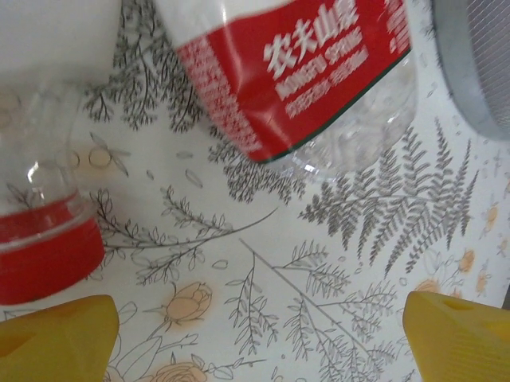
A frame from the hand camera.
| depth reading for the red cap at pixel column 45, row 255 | 7.3 centimetres |
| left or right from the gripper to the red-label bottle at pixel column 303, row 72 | right |
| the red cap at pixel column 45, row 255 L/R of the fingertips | left |
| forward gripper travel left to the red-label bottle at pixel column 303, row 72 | 2.4 centimetres |
